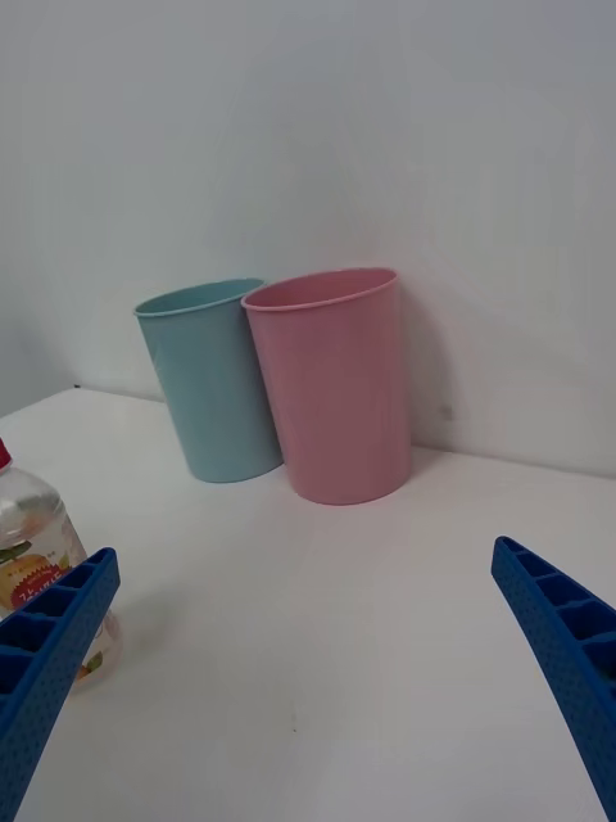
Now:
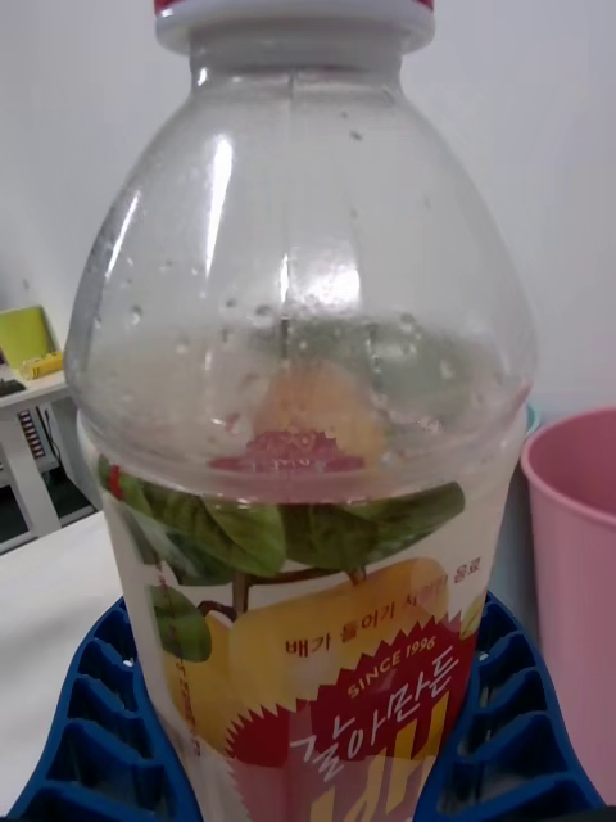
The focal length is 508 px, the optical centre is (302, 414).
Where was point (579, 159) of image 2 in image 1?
[271, 125]
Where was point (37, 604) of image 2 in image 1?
out of view
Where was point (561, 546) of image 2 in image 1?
[258, 339]
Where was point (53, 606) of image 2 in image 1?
out of view
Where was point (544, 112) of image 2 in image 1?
[250, 94]
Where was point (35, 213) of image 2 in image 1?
out of view
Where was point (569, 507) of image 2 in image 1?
[253, 311]
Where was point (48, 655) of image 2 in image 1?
out of view
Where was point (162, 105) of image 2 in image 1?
out of view
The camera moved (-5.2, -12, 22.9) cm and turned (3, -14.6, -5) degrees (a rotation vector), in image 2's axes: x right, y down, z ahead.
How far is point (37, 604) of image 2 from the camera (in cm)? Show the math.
Match in image 1: out of view, so can't triangulate
Depth by eye ≈ 64.8 cm
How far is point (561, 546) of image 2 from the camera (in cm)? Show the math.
Match in image 1: (258, 339)
Lens distortion: small
Without the rotation = (258, 339) rotated by (-3, 14.6, 5) degrees = (394, 368)
Disparity in y = 368 - 546 = -178 px
Pixels from centre = 368 - 414 = -46 px
Depth = (focal length * move down - pixels from centre * move ahead) / disparity = (508 * (-12) - (-46) * 22.9) / (-178) = (-6096 - (-1053.4)) / (-178) = -5042.6 / (-178) = 28.3 cm
